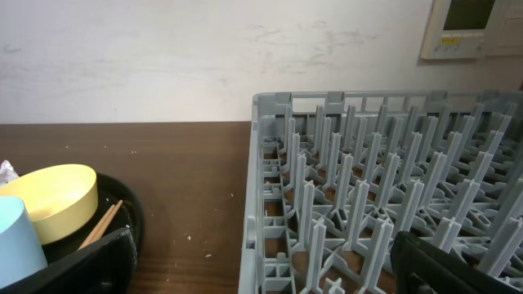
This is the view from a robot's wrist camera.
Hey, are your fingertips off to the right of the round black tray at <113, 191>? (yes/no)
Yes

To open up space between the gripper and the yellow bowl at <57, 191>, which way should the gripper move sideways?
Right

